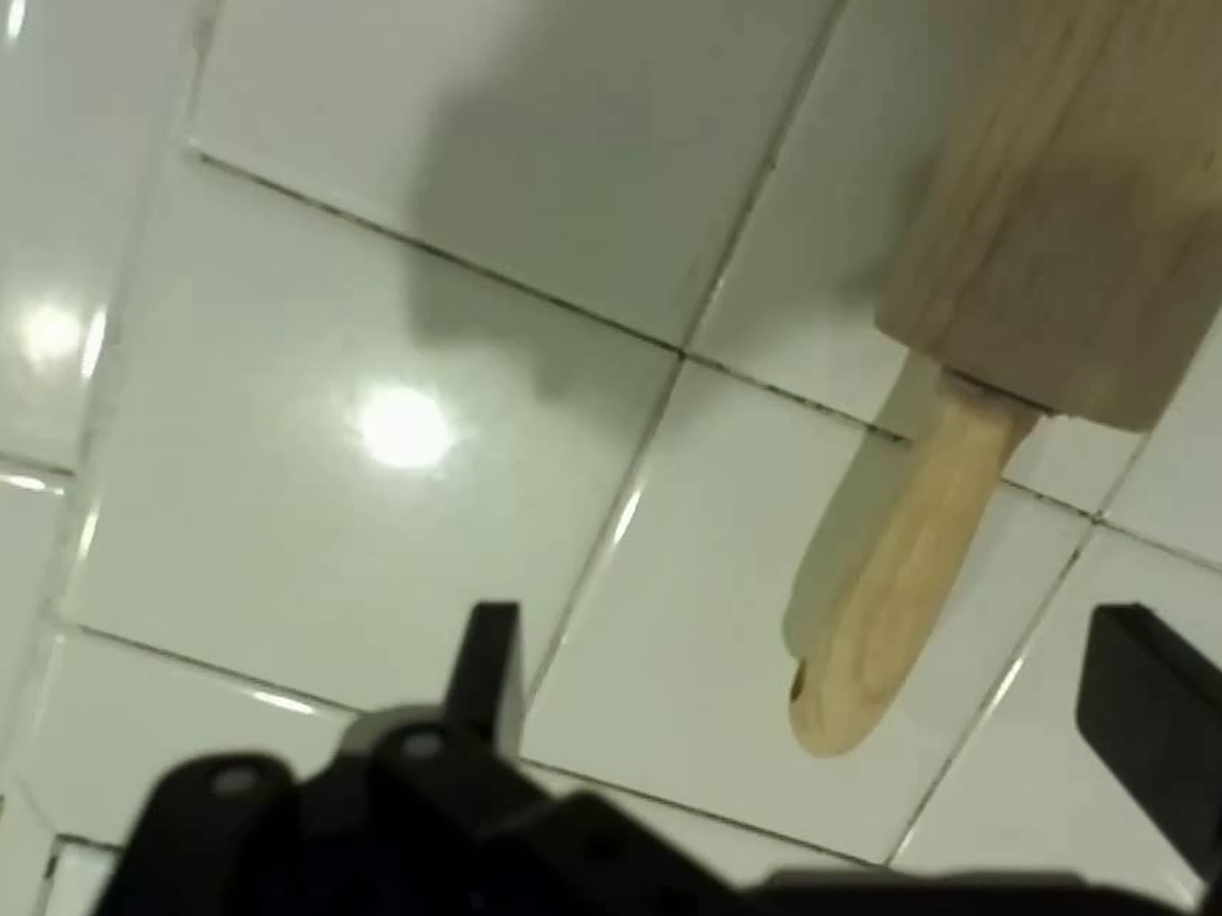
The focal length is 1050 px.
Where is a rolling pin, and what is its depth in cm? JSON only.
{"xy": [1127, 141], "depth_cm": 17.0}
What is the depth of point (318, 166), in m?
0.212
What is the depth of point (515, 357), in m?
0.230
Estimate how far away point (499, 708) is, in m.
0.128
